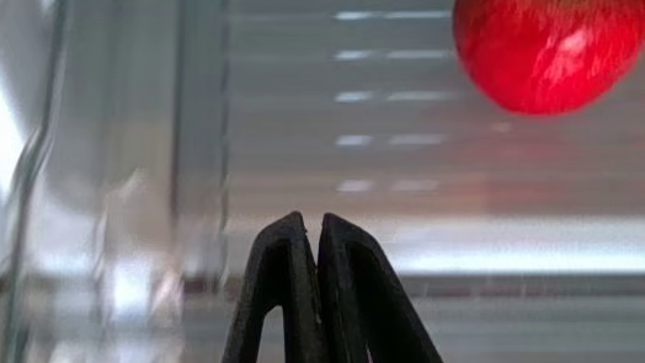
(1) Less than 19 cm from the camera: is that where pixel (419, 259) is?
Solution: nope
